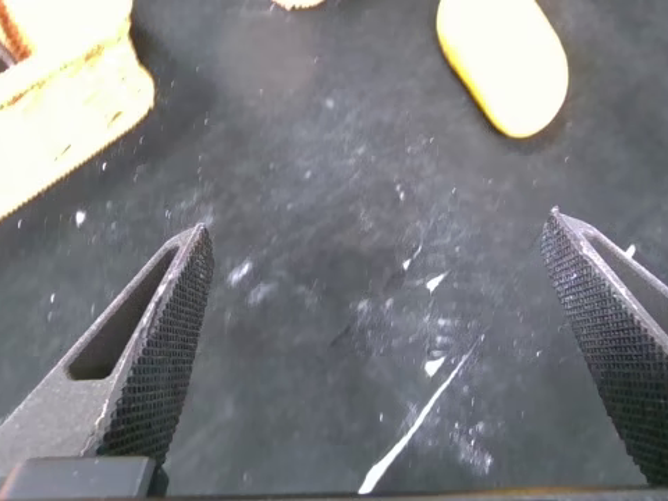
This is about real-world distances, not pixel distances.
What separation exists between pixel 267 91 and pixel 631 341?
0.25 m

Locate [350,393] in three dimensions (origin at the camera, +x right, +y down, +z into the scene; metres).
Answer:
(0.008, 0.071, 0.224)

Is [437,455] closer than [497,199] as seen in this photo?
Yes

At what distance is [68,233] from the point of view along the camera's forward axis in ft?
0.77

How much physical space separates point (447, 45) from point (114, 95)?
0.21 metres

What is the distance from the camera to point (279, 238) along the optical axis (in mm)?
250

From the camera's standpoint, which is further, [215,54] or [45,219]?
[215,54]

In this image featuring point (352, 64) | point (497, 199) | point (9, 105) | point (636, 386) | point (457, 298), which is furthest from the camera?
point (352, 64)

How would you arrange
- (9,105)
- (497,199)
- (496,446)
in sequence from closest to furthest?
1. (9,105)
2. (496,446)
3. (497,199)

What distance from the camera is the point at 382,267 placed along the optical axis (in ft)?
0.82

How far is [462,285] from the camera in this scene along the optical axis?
25.3 cm

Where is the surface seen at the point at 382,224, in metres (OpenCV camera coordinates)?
(0.028, -0.015, 0.261)

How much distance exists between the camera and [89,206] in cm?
24.2

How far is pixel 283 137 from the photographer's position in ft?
0.90

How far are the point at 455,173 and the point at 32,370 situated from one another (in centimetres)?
25.1

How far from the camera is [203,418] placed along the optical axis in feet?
0.69

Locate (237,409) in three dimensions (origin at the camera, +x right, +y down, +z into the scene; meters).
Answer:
(-0.046, 0.076, 0.215)

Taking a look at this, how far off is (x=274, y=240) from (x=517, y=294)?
14.1 cm

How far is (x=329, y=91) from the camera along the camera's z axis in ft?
0.95

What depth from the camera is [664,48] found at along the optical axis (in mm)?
349

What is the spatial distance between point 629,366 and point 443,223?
18.7 centimetres

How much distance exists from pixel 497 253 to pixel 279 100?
0.16 m

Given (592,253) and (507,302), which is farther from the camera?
(507,302)
